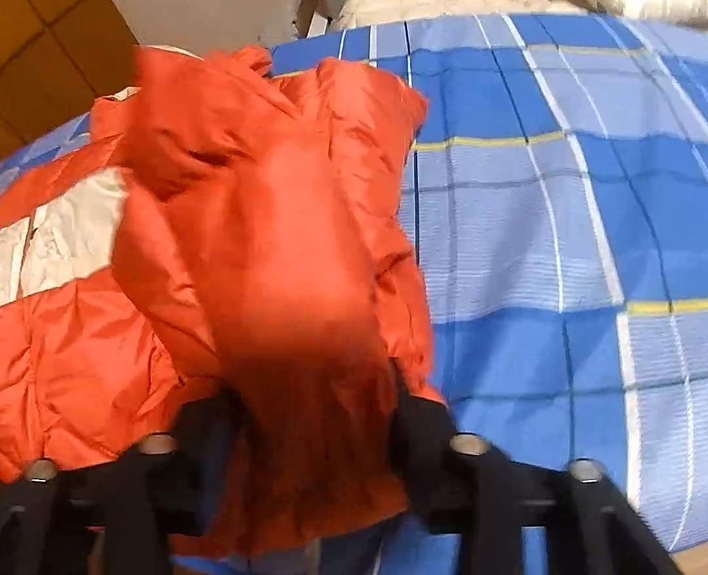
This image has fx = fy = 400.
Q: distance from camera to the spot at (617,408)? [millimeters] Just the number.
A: 187
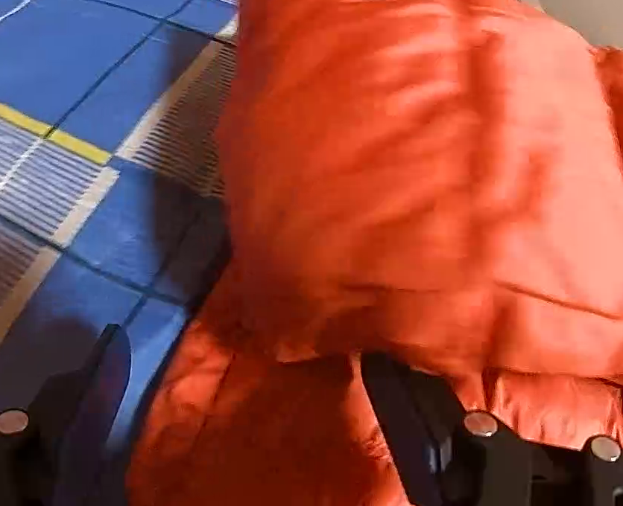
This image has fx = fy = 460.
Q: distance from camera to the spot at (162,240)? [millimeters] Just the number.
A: 170
